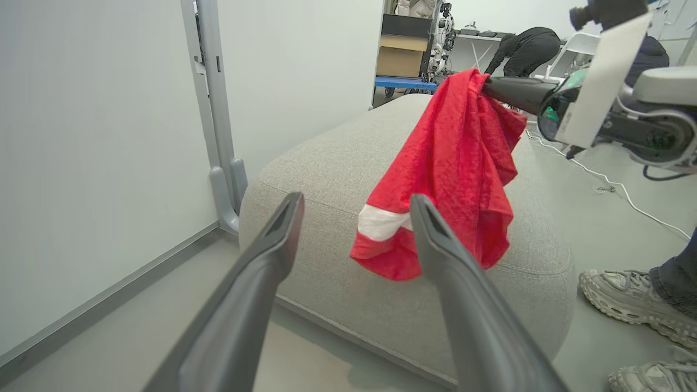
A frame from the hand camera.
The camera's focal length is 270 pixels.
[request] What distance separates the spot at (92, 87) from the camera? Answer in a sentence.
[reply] The spot at (92, 87) is at a depth of 408 mm.
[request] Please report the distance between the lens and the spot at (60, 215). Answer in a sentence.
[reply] The photo places the spot at (60, 215) at a depth of 414 mm.
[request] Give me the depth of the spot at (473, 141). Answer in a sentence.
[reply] The spot at (473, 141) sits 248 mm from the camera.
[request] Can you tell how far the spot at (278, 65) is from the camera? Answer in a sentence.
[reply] The spot at (278, 65) lies at roughly 762 mm from the camera.
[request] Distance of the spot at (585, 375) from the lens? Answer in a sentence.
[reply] The z-distance from the camera to the spot at (585, 375) is 512 mm.
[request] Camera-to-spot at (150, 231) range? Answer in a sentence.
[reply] The spot at (150, 231) sits 569 mm from the camera.
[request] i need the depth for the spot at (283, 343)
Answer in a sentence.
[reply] Along the camera's viewing axis, the spot at (283, 343) is 529 mm out.
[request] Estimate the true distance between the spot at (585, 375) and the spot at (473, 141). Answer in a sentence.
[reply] The 3D distance between the spot at (585, 375) and the spot at (473, 141) comes to 630 mm.
